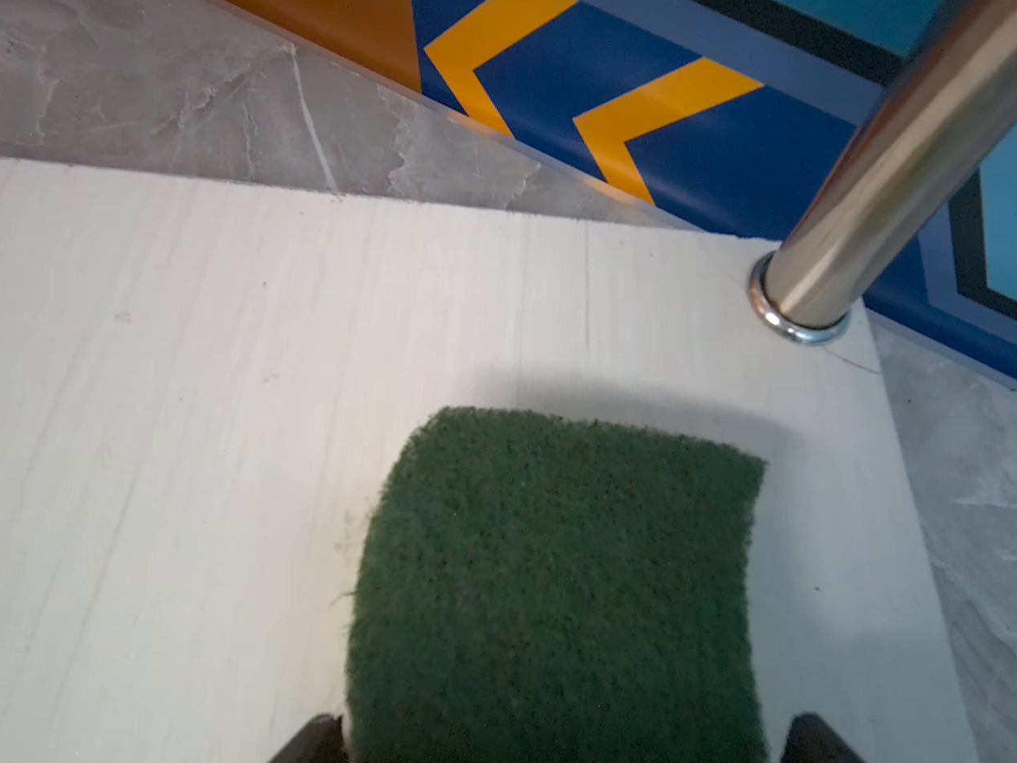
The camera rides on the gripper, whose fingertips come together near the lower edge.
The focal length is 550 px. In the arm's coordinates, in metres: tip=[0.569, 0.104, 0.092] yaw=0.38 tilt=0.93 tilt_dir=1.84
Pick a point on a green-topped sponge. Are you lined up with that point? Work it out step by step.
Green-topped sponge: pixel (554, 568)
Where the gripper would land if lowered vertically: (580, 749)
Gap right in the image ≈ -0.007 m
Gap up in the image ≈ 0.026 m
Image right, in the arm's axes = (cos(yaw), sin(yaw)) = (cos(0.38), sin(0.38)) = (0.929, 0.371)
Image up, in the arm's axes = (-sin(yaw), cos(yaw)) = (-0.371, 0.929)
Move = gap right × image right + gap up × image up = -0.007 × (0.929, 0.371) + 0.026 × (-0.371, 0.929) = (-0.016, 0.022) m
Goal = tip + move = (0.569, 0.104) + (-0.016, 0.022) = (0.553, 0.126) m
Length of the move = √((-0.016)² + 0.022²) = 0.027 m
Lined up (within 0.02 m)? 0.027 ≥ 0.02, so no
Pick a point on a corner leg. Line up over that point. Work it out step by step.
Corner leg: pixel (874, 155)
Where the gripper would land if lowered vertically: (580, 749)
Gap right in the image ≈ 0.057 m
Gap up in the image ≈ 0.108 m
Image right, in the arm's axes = (cos(yaw), sin(yaw)) = (cos(0.38), sin(0.38)) = (0.929, 0.371)
Image up, in the arm's axes = (-sin(yaw), cos(yaw)) = (-0.371, 0.929)
Move = gap right × image right + gap up × image up = 0.057 × (0.929, 0.371) + 0.108 × (-0.371, 0.929) = (0.013, 0.121) m
Goal = tip + move = (0.569, 0.104) + (0.013, 0.121) = (0.582, 0.225) m
Length of the move = √(0.013² + 0.121²) = 0.122 m
Lined up to begin with (within 0.02 m)? 0.122 ≥ 0.02, so no
